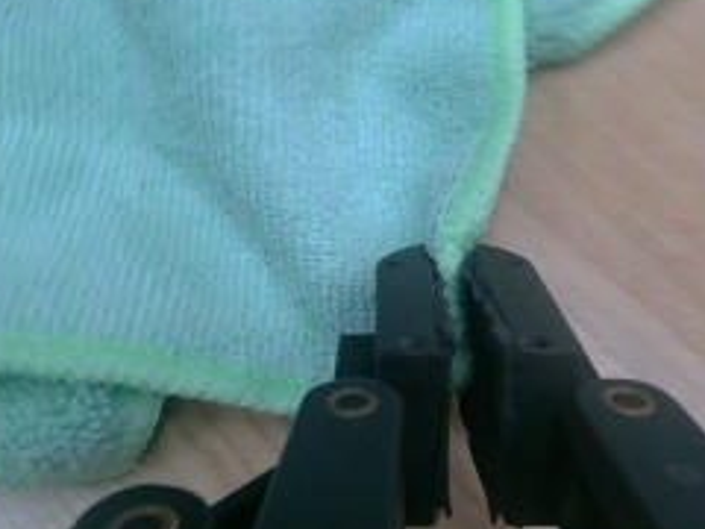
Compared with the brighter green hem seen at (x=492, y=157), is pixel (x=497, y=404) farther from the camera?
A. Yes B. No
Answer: B.
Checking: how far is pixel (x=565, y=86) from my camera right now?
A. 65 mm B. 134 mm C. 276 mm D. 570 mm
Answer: B.
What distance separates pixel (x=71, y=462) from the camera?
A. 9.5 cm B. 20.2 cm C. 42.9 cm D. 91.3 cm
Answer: A.
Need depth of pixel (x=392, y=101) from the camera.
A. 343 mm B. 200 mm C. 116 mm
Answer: C.
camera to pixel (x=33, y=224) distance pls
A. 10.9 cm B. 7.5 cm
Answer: A.
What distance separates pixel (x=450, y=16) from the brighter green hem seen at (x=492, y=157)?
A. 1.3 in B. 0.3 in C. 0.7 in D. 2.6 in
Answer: A.
